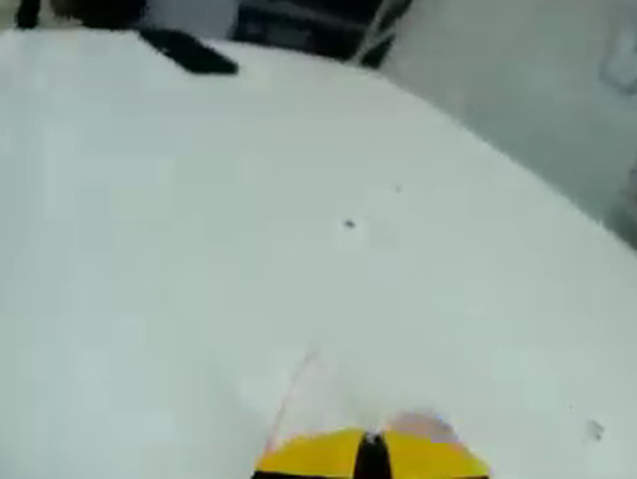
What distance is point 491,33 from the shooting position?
2158 millimetres

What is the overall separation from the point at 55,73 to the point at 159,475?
15.99 inches

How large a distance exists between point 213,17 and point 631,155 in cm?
236.9

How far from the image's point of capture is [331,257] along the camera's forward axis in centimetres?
28.2

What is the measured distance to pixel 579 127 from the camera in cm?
200.8

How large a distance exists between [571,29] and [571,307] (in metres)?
2.301

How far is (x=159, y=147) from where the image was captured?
314 millimetres

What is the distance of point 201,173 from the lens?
1.009 feet

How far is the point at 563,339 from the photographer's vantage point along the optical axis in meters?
0.303

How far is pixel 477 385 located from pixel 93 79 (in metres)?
0.440

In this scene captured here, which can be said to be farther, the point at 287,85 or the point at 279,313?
the point at 287,85

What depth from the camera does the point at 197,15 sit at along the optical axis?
1.987 m

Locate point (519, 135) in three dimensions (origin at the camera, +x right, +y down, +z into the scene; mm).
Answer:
(1169, -616, 2240)

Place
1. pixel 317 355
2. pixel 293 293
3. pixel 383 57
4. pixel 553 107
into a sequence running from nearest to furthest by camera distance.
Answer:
pixel 317 355, pixel 293 293, pixel 553 107, pixel 383 57

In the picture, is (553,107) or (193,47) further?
(553,107)

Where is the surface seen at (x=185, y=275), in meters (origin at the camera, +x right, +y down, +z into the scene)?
(-0.071, 0.019, 0.219)

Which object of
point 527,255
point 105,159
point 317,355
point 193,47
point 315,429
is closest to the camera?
point 315,429

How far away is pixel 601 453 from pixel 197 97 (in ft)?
1.574

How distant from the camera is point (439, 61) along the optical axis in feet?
7.872

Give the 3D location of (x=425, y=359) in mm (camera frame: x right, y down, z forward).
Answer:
(61, 69, 232)

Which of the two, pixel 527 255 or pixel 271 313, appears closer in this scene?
pixel 271 313

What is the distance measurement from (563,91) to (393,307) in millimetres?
2374

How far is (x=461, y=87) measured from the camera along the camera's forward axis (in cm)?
237.1
